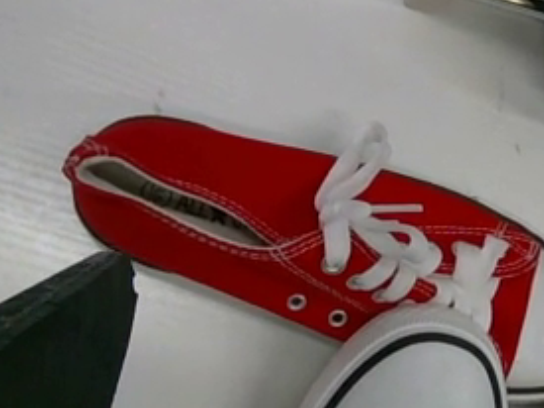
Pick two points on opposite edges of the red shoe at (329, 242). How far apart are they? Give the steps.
Actual size ~ 9.9 cm
Edge pixels: (298, 322), (375, 125)
Size in the image = sqrt((375 - 298)**2 + (322 - 125)**2) = 212 px
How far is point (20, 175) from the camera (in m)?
0.337
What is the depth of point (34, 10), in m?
0.350
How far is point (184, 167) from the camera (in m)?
0.308
